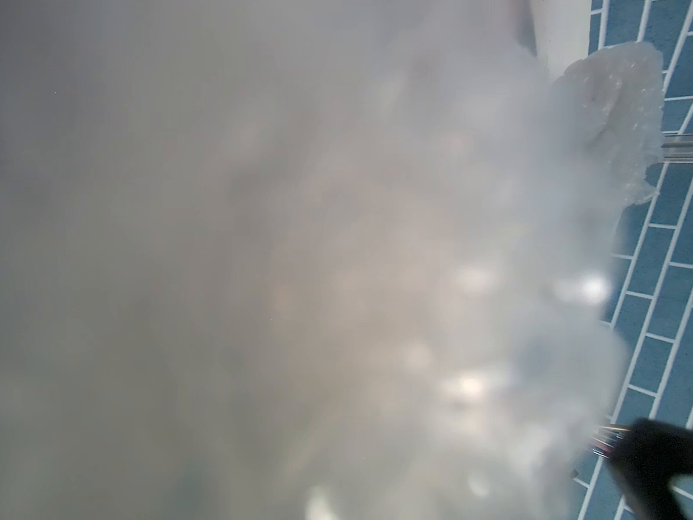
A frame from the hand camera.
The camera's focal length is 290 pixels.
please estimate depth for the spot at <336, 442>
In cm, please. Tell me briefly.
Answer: The scene depth at the spot at <336, 442> is 11.4cm.
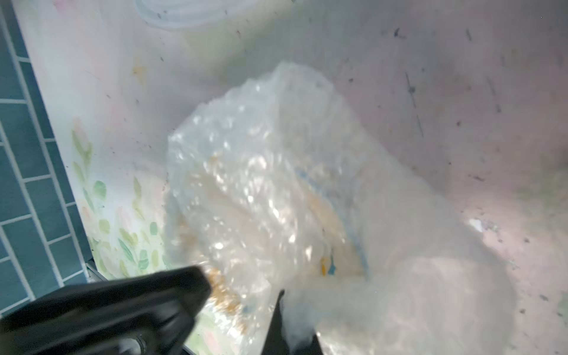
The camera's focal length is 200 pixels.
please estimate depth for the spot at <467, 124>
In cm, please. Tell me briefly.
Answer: The scene depth at the spot at <467, 124> is 9.6cm.
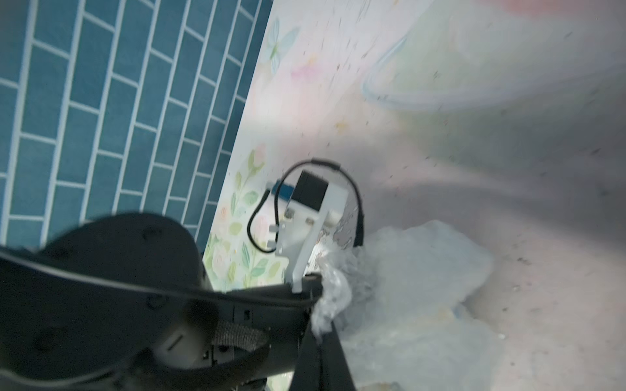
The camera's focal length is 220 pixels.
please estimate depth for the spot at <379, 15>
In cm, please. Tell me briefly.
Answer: The scene depth at the spot at <379, 15> is 27.8cm.
